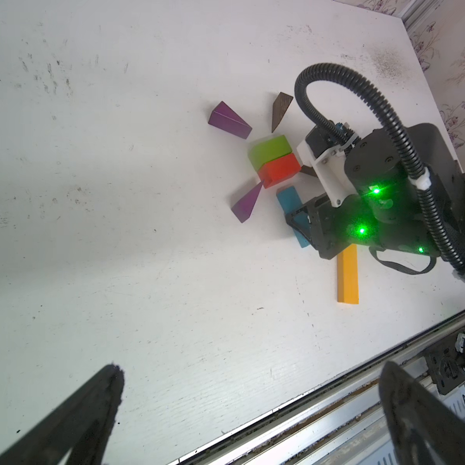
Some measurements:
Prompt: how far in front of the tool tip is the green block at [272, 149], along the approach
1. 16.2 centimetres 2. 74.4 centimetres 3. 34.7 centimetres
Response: 3

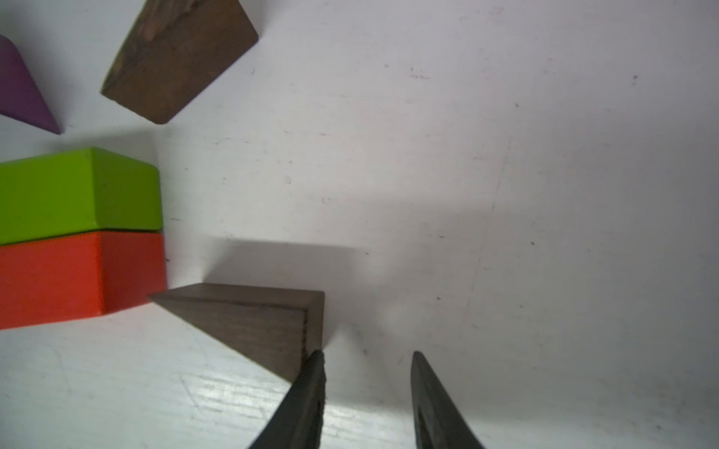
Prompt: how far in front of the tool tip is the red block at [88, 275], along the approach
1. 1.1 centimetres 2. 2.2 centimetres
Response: 1

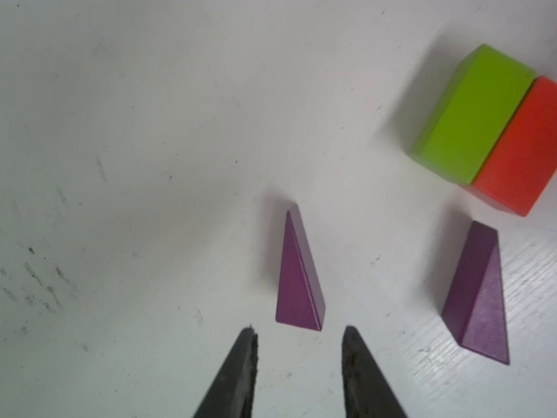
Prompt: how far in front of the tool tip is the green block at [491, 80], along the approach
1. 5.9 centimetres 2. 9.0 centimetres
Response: 2

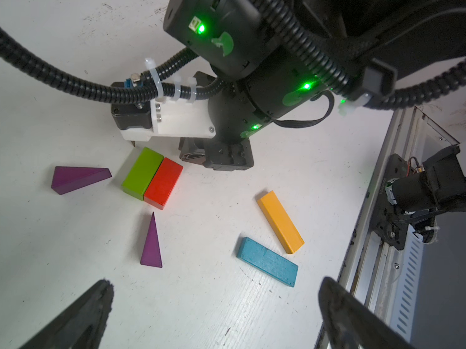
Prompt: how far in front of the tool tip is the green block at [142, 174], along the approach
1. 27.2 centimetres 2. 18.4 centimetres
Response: 2

